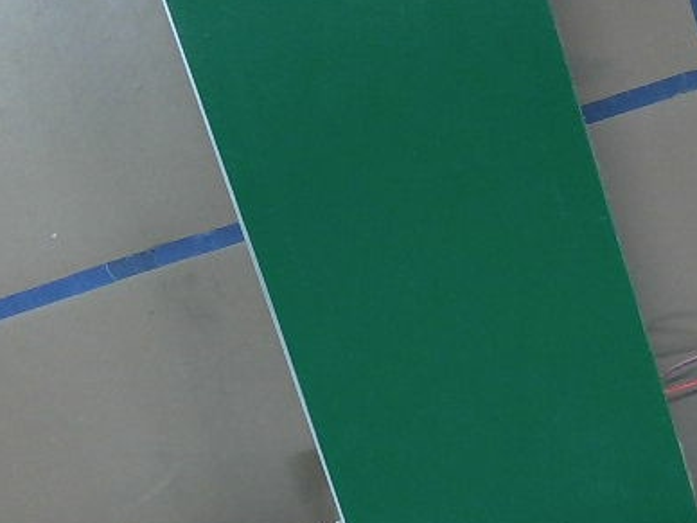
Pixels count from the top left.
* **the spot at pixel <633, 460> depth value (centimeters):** 36.0
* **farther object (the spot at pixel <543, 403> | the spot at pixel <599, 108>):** spot at pixel <599, 108>
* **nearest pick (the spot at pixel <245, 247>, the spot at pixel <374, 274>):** spot at pixel <374, 274>
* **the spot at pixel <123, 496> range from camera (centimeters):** 42.2
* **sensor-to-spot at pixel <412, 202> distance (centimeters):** 34.5
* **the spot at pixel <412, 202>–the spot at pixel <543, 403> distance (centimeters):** 10.3
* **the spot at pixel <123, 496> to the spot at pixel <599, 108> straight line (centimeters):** 31.1
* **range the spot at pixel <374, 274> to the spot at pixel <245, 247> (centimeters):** 9.4
